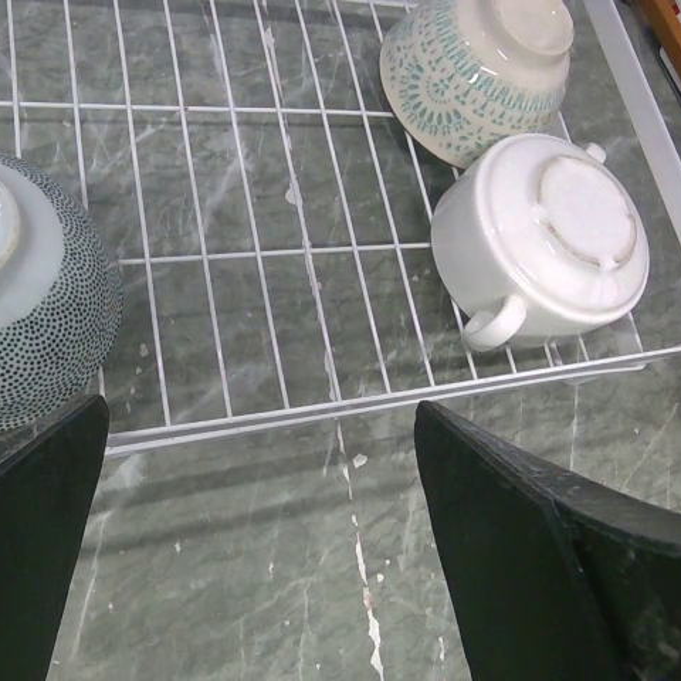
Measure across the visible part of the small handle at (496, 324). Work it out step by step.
Real span ≈ 3.0 cm
Edges: (467, 341), (525, 309)
Apparent span = √((525 - 467)² + (341 - 309)²) = 66 px
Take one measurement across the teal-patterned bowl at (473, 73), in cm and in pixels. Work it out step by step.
Real span ≈ 9.9 cm
Edges: (382, 85), (566, 85)
Apparent span = 566 - 382 = 184 px
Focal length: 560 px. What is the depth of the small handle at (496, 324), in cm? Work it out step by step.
Distance from the camera = focal length × real span / apparent span = 560 × 3.0 / 66 = 25.5 cm
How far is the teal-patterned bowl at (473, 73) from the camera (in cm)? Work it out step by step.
Distance from the camera = focal length × real span / apparent span = 560 × 9.9 / 184 = 30.1 cm
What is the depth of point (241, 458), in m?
0.28
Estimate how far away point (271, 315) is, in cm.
31.1
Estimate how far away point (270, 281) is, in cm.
31.8
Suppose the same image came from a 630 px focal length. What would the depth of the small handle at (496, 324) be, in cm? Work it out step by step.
Distance from the camera = focal length × real span / apparent span = 630 × 3.0 / 66 = 28.6 cm
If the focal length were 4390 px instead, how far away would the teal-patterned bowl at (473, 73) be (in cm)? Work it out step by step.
Distance from the camera = focal length × real span / apparent span = 4390 × 9.9 / 184 = 236.2 cm
